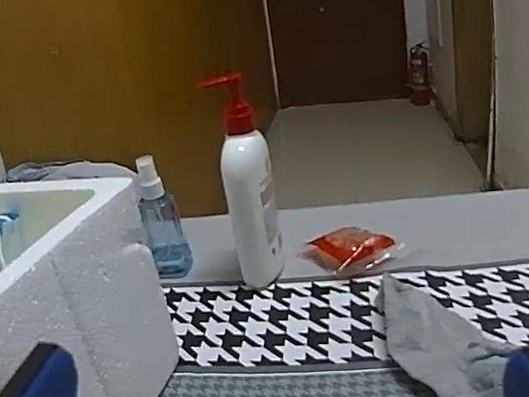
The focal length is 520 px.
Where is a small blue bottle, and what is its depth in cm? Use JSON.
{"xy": [159, 214], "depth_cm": 51.6}
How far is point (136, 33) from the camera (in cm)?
151.4
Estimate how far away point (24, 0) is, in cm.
140.0
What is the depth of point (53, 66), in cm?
148.9
